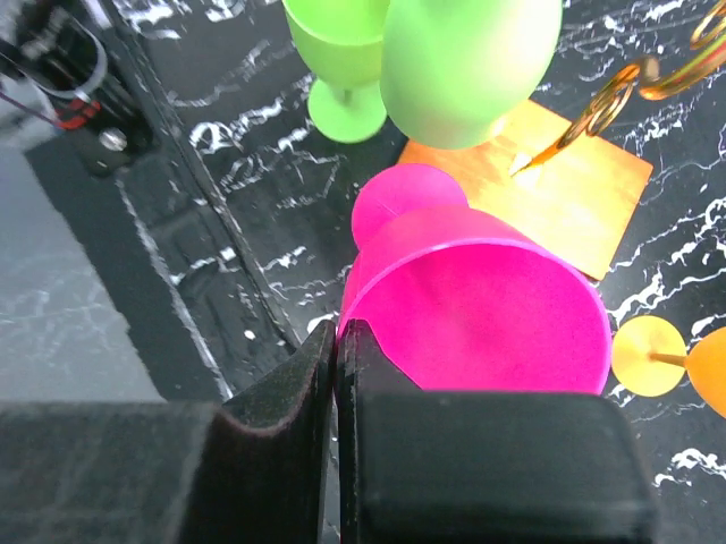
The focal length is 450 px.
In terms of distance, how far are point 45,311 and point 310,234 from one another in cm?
24.3

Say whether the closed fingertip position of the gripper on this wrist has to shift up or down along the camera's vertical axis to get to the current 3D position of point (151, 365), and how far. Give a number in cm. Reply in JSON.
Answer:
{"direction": "down", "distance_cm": 6.2}

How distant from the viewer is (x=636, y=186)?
1.314ft

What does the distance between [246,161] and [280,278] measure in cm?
11.1

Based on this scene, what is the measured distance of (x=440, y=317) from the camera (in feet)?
0.628

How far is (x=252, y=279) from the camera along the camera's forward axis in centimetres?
40.0

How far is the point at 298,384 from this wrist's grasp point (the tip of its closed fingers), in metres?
0.063

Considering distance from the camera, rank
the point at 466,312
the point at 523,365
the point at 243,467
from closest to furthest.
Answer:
the point at 243,467 < the point at 523,365 < the point at 466,312

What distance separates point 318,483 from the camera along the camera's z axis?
10.0 centimetres

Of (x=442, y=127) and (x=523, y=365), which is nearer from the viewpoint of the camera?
(x=523, y=365)

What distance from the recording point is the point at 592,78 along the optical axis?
42.6 cm

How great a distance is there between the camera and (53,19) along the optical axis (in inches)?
11.83

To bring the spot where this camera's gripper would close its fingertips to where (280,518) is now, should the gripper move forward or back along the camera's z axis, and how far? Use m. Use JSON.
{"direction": "back", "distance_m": 0.087}

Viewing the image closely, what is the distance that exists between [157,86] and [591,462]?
466 mm

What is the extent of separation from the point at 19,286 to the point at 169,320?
0.444 feet

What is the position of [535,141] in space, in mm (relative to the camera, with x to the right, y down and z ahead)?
(154, -121, 398)

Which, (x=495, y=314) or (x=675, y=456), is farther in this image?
(x=675, y=456)

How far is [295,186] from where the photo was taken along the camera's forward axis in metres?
0.406

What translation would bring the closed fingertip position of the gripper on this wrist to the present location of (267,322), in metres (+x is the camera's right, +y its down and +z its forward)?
(-0.078, 0.024, 0.250)

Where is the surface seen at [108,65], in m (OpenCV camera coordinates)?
(-0.228, -0.189, 0.394)

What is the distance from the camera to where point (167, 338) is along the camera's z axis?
15.46 inches

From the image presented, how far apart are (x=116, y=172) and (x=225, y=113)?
112 millimetres

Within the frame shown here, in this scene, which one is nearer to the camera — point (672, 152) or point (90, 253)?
point (90, 253)

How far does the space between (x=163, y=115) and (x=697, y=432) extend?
573 millimetres

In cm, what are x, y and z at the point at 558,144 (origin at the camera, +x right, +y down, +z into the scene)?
(14.6, -9.9, 33.3)

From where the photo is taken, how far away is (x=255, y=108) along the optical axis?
40.8cm

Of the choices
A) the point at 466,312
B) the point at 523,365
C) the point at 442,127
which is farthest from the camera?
the point at 442,127
